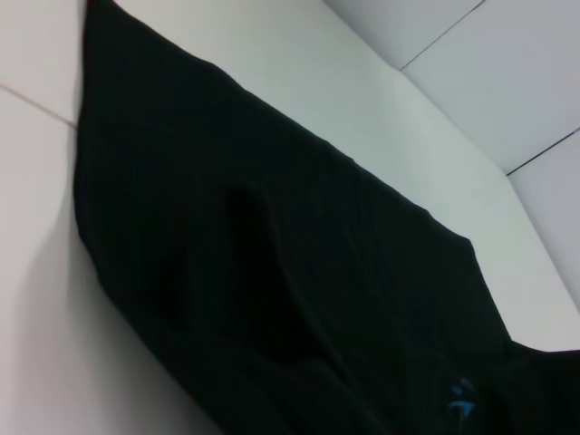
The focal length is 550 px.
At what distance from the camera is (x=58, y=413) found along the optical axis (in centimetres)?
20.9

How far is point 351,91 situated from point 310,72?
0.09 metres

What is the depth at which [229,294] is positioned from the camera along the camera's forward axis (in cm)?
31.0

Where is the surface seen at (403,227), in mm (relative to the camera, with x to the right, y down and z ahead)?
(121, 6, 557)

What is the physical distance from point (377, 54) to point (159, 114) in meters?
0.64

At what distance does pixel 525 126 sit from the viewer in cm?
107.5

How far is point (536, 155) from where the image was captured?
1.14 metres

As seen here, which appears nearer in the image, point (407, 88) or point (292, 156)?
point (292, 156)

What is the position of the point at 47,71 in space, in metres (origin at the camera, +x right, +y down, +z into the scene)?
(-0.131, -0.083, 0.310)

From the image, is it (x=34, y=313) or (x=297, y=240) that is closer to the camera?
(x=34, y=313)

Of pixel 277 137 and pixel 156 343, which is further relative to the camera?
pixel 277 137

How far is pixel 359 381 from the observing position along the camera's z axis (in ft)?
1.16

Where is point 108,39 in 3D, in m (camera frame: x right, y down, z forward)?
(-0.113, -0.117, 0.360)

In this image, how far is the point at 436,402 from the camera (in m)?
0.41

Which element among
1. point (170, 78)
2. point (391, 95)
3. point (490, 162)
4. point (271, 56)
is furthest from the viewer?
point (490, 162)

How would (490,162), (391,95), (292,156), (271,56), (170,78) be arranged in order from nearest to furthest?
(170,78), (292,156), (271,56), (391,95), (490,162)

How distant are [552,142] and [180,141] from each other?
97.3 centimetres

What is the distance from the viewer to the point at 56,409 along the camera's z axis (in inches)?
8.25

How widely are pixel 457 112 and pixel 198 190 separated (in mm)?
808

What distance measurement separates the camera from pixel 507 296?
703 mm

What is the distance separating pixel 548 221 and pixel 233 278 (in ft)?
3.03

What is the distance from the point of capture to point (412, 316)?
464 mm

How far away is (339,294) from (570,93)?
847 mm
